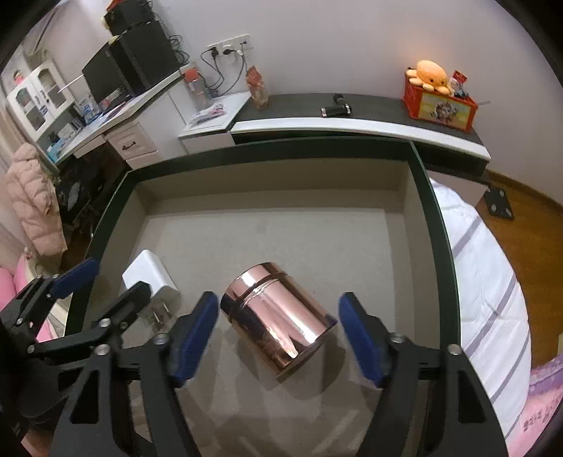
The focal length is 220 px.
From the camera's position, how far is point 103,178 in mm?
1316

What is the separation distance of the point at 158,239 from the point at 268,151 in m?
0.141

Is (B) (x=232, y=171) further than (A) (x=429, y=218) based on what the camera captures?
Yes

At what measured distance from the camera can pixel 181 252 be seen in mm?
188

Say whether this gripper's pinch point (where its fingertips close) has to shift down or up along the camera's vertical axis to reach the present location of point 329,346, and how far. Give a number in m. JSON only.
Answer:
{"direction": "down", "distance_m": 0.031}

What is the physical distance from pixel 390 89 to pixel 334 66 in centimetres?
30.1

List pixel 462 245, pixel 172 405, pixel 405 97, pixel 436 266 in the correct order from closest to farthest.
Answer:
pixel 172 405, pixel 436 266, pixel 462 245, pixel 405 97

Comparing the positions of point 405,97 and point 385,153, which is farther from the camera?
point 405,97

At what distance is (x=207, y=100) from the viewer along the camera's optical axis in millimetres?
975

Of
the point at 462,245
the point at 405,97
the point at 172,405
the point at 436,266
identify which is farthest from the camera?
the point at 405,97

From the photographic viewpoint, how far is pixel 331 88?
34.39 inches

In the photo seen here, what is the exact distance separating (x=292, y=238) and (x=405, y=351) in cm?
12.2

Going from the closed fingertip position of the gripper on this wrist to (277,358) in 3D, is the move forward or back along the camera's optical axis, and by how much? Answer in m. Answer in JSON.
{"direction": "back", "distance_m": 0.045}

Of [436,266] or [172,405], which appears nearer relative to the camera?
[172,405]

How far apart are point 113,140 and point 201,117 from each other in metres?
0.479

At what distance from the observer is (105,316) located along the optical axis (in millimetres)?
92

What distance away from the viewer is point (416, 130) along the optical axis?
2.127 feet

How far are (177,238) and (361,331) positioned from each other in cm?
18.1

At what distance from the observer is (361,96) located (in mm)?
830

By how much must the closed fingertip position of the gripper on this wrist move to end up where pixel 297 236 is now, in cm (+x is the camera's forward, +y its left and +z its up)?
(4.1, -1.5, 4.1)

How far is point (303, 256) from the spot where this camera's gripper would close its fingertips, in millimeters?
45

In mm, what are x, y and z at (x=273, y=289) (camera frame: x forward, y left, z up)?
(102, 2, -23)

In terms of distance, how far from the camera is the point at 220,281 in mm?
165

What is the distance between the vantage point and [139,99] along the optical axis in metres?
0.652

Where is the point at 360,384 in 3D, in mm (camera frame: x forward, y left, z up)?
(108, -52, -90)

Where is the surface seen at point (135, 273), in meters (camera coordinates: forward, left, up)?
(0.158, 0.122, -0.028)

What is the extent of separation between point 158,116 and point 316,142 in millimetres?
998
